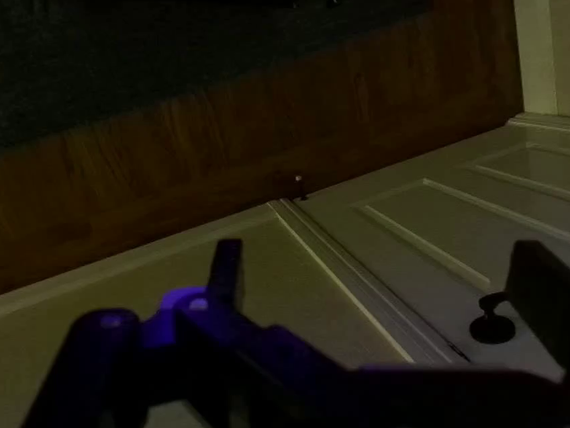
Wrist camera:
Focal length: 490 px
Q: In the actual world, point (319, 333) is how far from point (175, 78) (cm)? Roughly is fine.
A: 82 centimetres
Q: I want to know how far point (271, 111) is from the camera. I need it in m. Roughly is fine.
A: 1.46 metres
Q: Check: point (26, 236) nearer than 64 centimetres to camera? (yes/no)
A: no
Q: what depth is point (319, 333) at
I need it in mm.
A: 855 millimetres
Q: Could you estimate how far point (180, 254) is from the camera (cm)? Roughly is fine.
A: 136 centimetres
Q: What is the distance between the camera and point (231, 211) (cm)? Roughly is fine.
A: 151 centimetres
